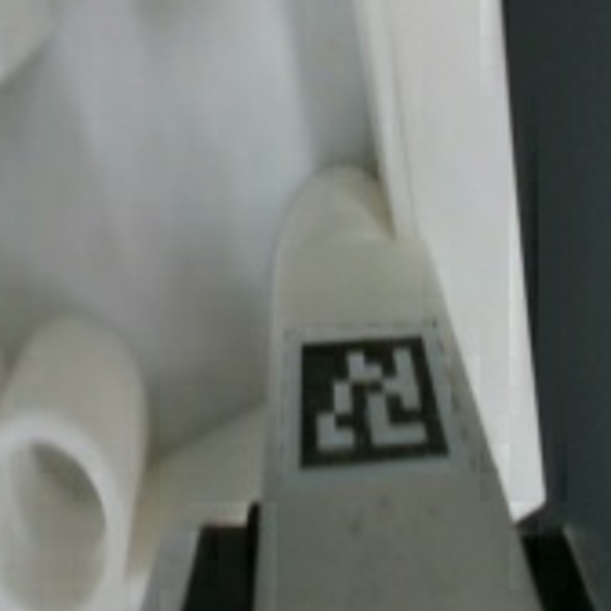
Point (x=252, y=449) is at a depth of 14.3 cm.
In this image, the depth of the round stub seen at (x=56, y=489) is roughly 14.6 cm.
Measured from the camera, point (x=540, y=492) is 13.5 cm away.
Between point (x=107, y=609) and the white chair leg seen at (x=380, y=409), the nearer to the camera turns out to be the white chair leg seen at (x=380, y=409).
